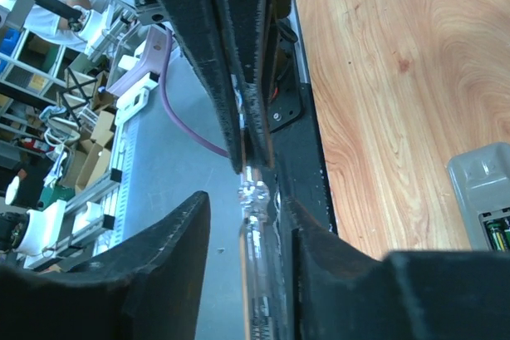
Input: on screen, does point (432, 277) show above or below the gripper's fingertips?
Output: below
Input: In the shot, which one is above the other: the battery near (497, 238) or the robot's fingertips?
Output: the robot's fingertips
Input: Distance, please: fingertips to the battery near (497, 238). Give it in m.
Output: about 0.206m
